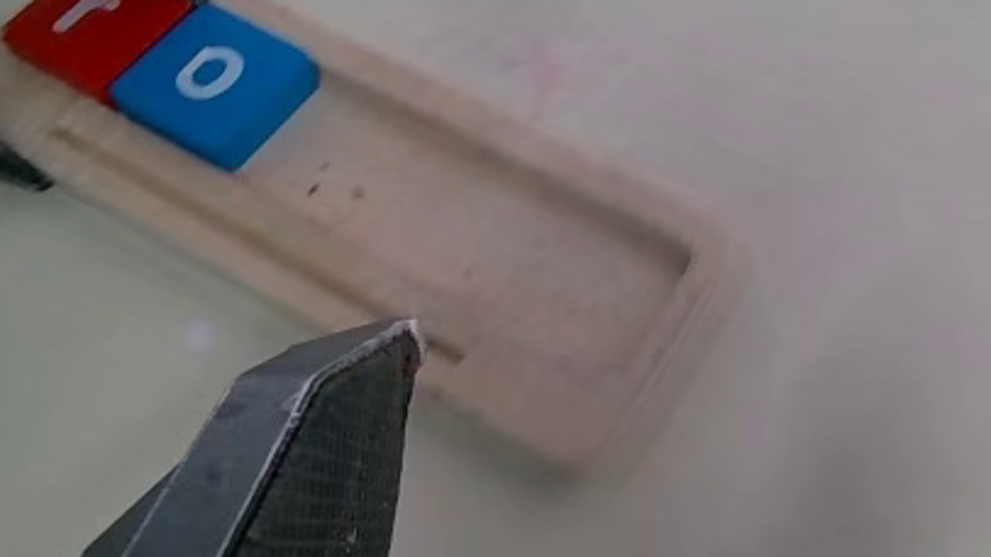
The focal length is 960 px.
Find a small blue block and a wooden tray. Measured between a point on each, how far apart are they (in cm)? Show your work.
Small blue block: at (216, 84), depth ≈ 20.7 cm
Wooden tray: at (562, 289), depth ≈ 19.5 cm
Offset in the image plane ≈ 8.9 cm
Depth offset = 20.7 - 19.5 = 1.2 cm
Distance = sqrt(offset in the image plane^2 + depth offset^2) = sqrt(8.9^2 + 1.2^2) = 9.0 cm
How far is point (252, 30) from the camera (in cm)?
21.5
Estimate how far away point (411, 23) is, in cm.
23.4
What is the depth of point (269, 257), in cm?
19.4
